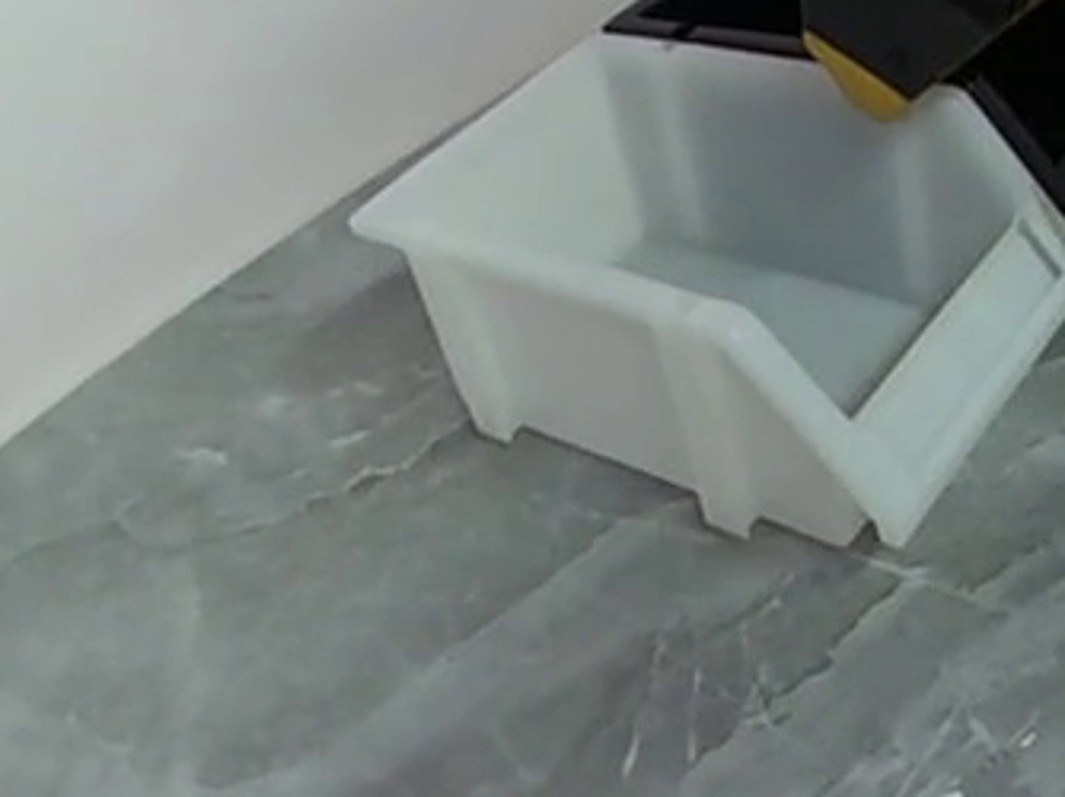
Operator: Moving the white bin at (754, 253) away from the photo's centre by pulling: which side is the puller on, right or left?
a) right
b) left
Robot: a) right
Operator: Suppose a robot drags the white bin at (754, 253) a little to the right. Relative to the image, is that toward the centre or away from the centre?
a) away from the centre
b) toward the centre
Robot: a) away from the centre
